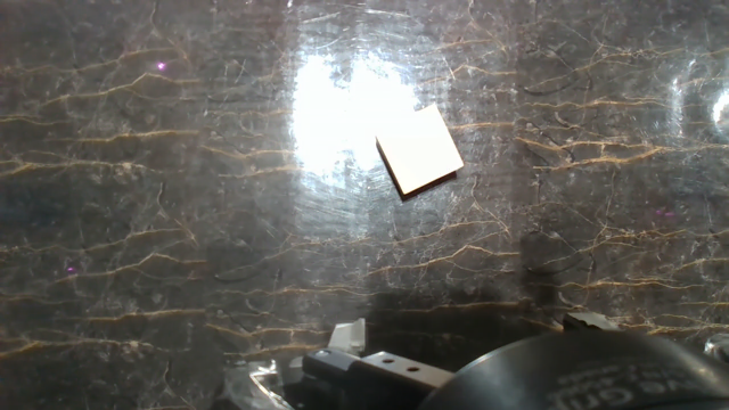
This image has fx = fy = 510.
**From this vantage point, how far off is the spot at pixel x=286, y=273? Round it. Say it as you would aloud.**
forty-three centimetres

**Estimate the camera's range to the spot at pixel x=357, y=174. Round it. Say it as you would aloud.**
forty-two centimetres

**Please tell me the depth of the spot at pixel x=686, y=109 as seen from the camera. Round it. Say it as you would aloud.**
forty-two centimetres

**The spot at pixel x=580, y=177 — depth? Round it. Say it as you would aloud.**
forty-two centimetres

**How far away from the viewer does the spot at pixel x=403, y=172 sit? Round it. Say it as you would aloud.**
thirty-eight centimetres

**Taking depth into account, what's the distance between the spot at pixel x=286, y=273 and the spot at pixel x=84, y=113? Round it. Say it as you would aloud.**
twenty-one centimetres

